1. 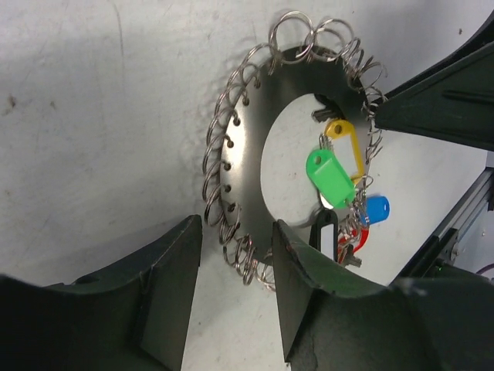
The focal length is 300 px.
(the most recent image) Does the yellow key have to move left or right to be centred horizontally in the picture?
Left

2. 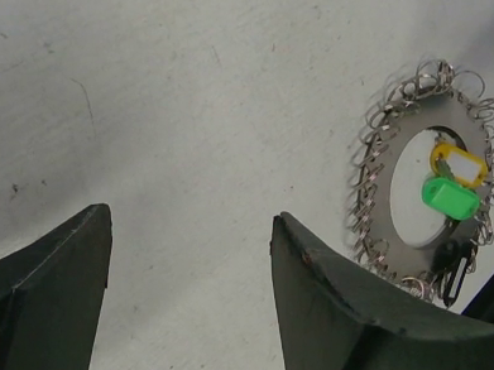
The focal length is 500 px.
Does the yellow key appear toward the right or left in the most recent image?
Right

